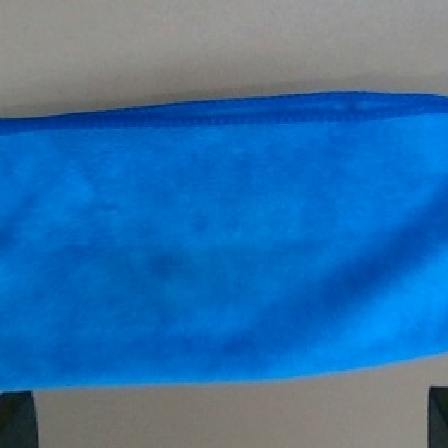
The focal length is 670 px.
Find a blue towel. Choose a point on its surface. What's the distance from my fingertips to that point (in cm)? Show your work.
Where the fingertips would meet: pixel (233, 400), depth ~ 16.4 cm
Blue towel: pixel (270, 237), depth ~ 34.4 cm
Ahead = object depth - fingertip depth = 34.4 - 16.4 = 18.0 cm
Right of the fingertips ~ 0.7 cm
Down from the fingertips ~ -1.9 cm
Straight-line distance = sqrt(ahead**2 + right**2 + down**2) = sqrt(18.0**2 + 0.7**2 + (-1.9)**2) = 18.1 cm
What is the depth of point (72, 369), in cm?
35.9
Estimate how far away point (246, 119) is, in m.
0.331
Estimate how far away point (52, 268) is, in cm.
34.8
